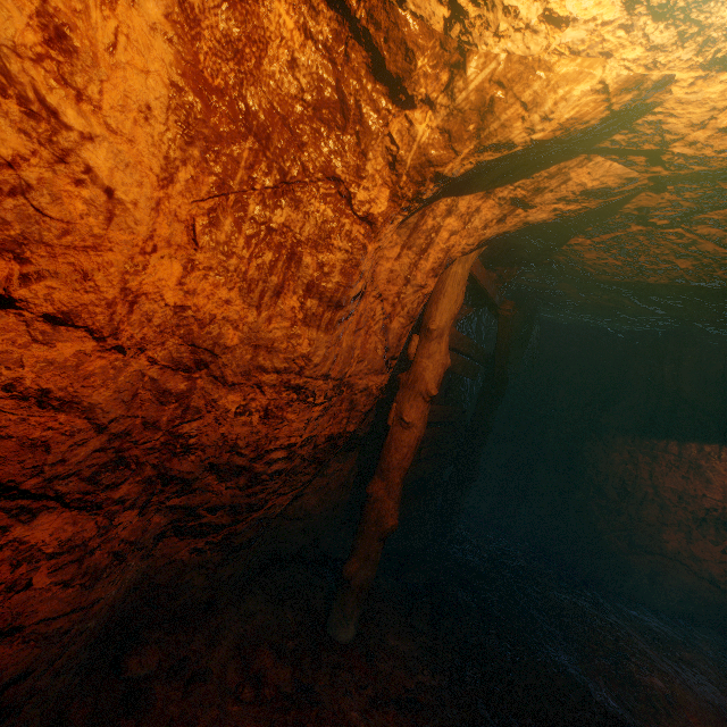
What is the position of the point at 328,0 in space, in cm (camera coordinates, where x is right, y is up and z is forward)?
(-17, 176, 176)

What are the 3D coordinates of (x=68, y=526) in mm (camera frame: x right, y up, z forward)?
(-1671, -924, 2061)

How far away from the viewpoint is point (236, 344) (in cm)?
250

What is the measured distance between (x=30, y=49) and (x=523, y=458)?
8.50 meters

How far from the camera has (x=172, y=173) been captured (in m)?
1.80

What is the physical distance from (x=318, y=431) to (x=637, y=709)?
4427mm

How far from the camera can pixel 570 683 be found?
3.78 metres

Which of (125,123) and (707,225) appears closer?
(125,123)

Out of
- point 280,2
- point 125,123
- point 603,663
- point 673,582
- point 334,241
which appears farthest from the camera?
point 673,582

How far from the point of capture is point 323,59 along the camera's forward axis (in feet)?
6.39

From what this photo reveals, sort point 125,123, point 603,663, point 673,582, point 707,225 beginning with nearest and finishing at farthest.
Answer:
point 125,123 → point 707,225 → point 603,663 → point 673,582

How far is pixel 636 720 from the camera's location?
3631mm

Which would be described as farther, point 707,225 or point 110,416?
point 707,225

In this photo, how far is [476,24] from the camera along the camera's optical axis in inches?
67.4

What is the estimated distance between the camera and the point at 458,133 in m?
2.16

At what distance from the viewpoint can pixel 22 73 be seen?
123 centimetres

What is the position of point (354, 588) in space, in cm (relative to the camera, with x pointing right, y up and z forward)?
(-8, -223, 360)

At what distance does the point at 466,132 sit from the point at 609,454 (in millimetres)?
6732

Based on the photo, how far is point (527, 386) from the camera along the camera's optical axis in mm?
7832

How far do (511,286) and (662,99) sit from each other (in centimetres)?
437

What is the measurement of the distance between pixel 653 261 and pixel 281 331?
3.68m

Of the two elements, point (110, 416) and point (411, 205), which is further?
point (411, 205)

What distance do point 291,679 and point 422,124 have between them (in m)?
4.19
